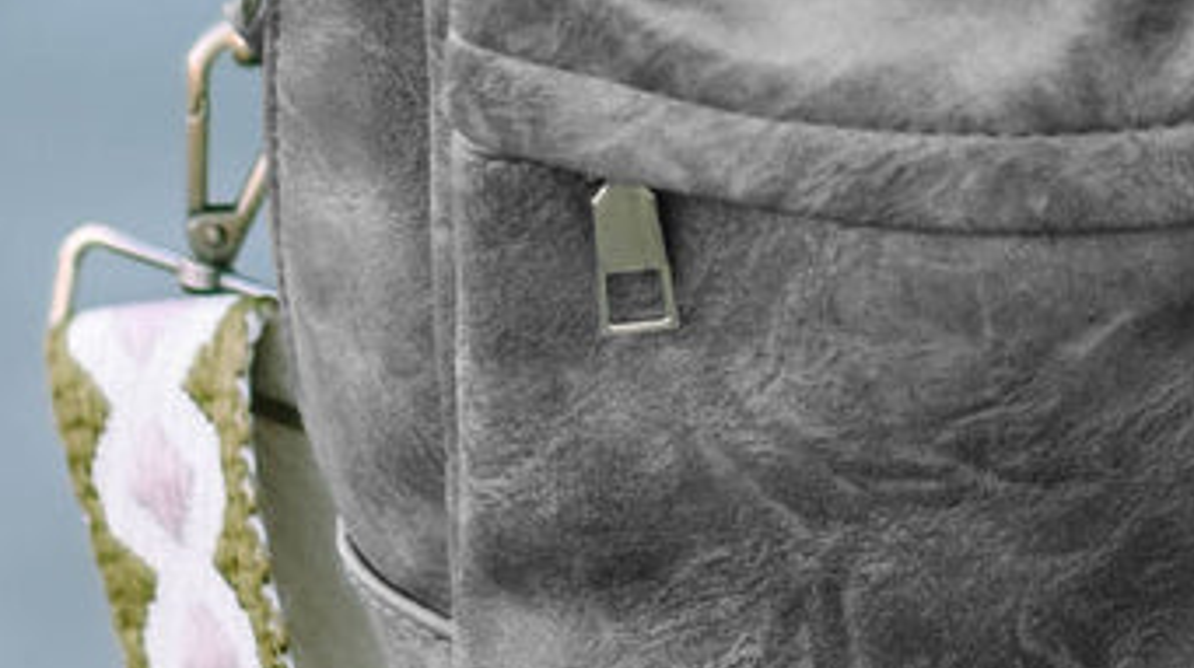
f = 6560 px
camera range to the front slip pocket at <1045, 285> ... 0.855 metres
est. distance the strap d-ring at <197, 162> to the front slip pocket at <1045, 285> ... 0.180 metres
